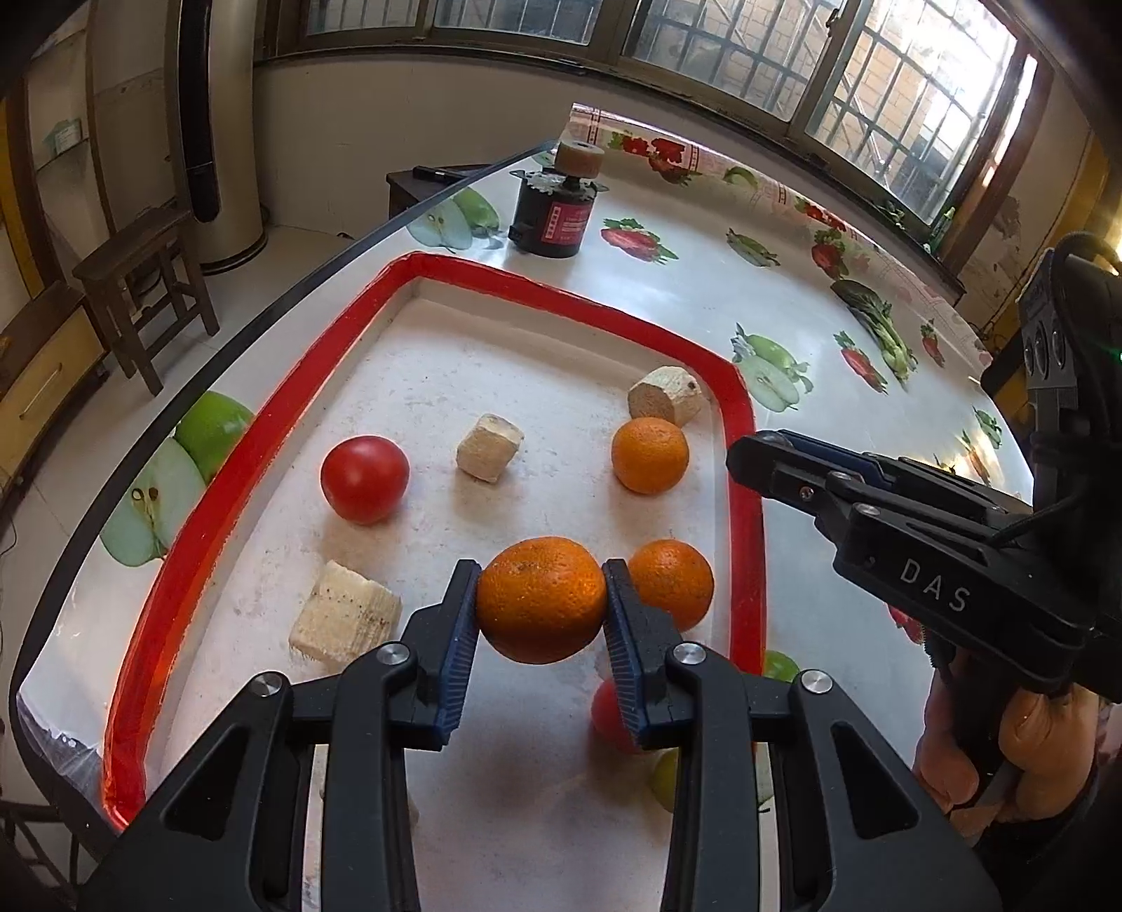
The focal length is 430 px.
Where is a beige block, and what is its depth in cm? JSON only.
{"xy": [492, 441], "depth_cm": 16.3}
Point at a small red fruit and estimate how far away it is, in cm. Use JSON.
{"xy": [364, 476], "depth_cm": 14.0}
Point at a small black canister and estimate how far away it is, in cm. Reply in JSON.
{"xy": [555, 200], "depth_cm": 26.7}
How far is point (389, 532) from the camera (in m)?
0.16
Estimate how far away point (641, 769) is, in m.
0.12
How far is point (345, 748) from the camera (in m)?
0.05
